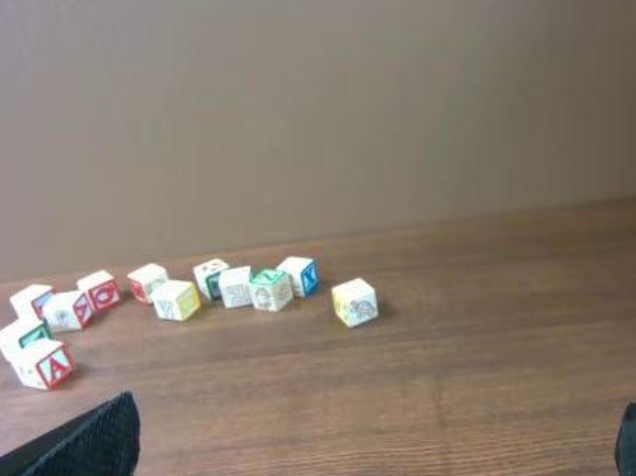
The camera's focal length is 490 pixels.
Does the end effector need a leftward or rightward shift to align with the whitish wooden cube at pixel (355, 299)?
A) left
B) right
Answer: A) left
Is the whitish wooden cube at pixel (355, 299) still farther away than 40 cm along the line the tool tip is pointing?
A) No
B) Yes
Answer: A) No
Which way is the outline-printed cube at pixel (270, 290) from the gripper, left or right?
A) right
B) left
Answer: B) left
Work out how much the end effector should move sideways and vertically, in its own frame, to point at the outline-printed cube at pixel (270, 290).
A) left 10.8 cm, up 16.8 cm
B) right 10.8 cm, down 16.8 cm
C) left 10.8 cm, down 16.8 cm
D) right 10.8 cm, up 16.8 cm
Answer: C) left 10.8 cm, down 16.8 cm
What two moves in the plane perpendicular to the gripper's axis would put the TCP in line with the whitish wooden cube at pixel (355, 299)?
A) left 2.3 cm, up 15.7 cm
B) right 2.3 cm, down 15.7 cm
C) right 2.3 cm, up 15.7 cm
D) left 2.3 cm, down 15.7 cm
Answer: D) left 2.3 cm, down 15.7 cm
